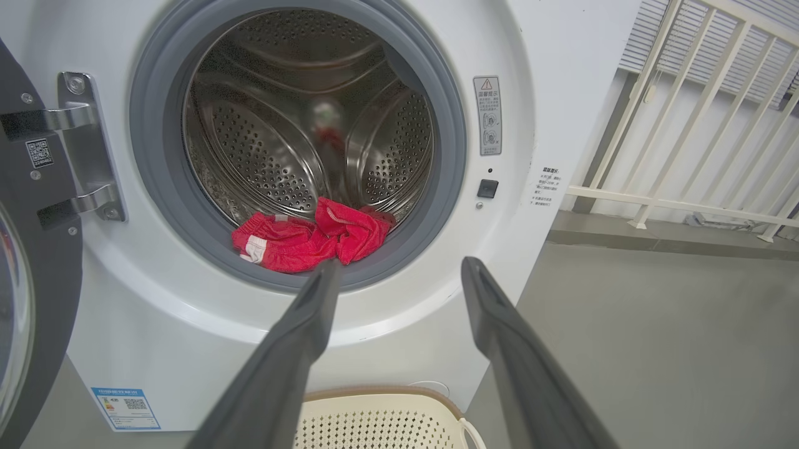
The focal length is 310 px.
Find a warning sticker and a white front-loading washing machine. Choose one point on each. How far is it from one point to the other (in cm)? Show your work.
Warning sticker: pixel (487, 83), depth ≈ 29.5 cm
White front-loading washing machine: pixel (470, 55), depth ≈ 28.0 cm
Gap in the image plane ≈ 2.8 cm
Depth gap = 29.5 − 28.0 = 1.5 cm
Straight-line distance = √(gap in the image plane² + depth gap²) = √(2.8² + 1.5²) = 3.2 cm
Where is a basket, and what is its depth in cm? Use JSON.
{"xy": [381, 416], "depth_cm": 45.6}
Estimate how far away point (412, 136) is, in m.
0.62
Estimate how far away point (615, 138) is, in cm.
121.5
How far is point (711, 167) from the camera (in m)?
1.30
